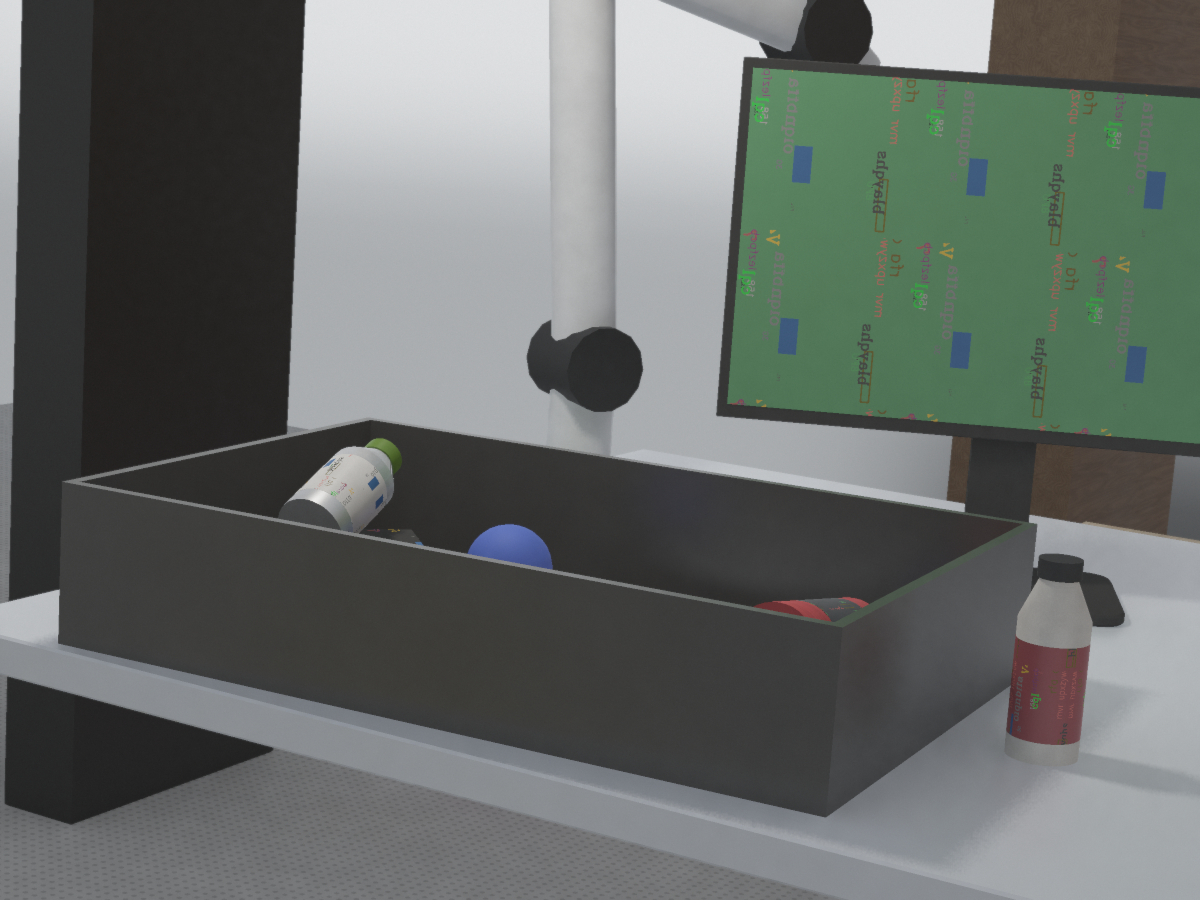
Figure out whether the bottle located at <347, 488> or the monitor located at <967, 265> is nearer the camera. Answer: For the monitor located at <967, 265> versus the bottle located at <347, 488>, closer to the camera is the bottle.
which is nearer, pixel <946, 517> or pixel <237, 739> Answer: Of pixel <946, 517> and pixel <237, 739>, nearest the camera position is pixel <946, 517>.
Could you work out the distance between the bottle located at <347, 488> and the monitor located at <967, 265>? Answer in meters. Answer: Straight-line distance, the bottle located at <347, 488> to the monitor located at <967, 265>: 0.62 m.
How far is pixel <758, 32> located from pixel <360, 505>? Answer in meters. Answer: A string stretched from pixel <758, 32> to pixel <360, 505> would measure 0.85 m.
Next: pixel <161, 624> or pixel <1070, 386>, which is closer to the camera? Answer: Checking pixel <161, 624> against pixel <1070, 386>, the one with less depth is pixel <161, 624>.
